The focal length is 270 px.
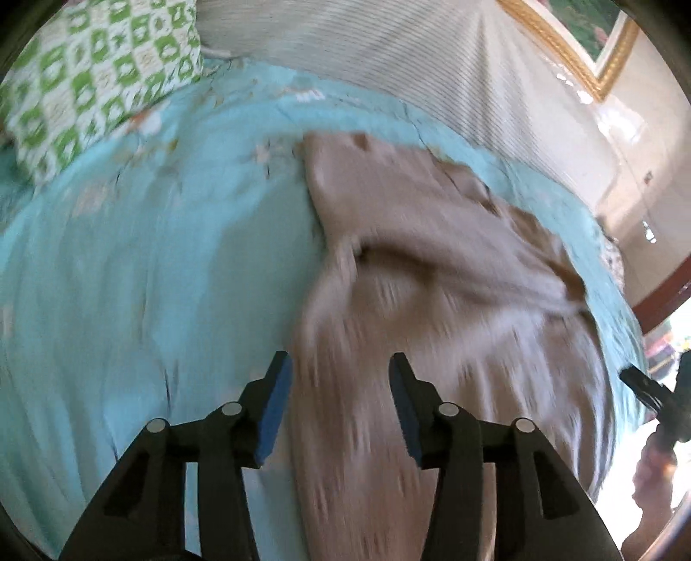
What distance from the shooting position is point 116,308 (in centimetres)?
13.3

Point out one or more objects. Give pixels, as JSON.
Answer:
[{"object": "green-and-white checked pillow", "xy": [87, 77]}]

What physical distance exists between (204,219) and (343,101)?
11.79 inches

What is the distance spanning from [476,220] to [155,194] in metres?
0.341

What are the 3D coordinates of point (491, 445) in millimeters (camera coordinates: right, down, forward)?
(45, 47, 61)

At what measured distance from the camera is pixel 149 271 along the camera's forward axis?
6.09 inches

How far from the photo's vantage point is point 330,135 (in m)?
0.273

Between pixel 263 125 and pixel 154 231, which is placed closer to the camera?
pixel 154 231

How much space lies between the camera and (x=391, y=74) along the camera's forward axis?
377mm

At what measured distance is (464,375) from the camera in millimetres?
187

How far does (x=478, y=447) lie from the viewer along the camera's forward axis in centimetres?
5.6

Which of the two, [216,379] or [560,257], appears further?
[560,257]

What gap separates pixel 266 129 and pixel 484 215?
0.294 metres

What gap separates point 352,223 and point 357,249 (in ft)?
0.067

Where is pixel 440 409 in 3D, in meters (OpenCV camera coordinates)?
(0.031, 0.037, 0.072)

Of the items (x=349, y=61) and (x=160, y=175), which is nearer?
(x=160, y=175)

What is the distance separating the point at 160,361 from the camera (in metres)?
0.132

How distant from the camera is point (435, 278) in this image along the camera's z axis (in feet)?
0.737
